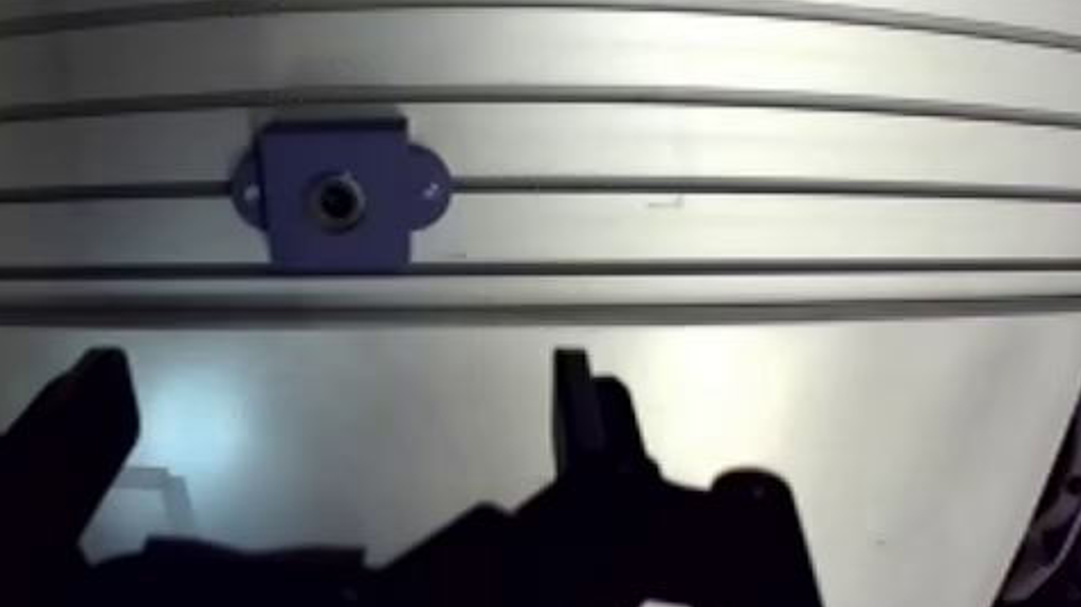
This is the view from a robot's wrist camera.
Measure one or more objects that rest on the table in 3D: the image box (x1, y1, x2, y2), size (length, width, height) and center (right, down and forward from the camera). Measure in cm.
- purple mounting bracket: [230, 118, 453, 273]; [11.6, 7.8, 2.2]; [-10.4, -5.7, 44.6] cm

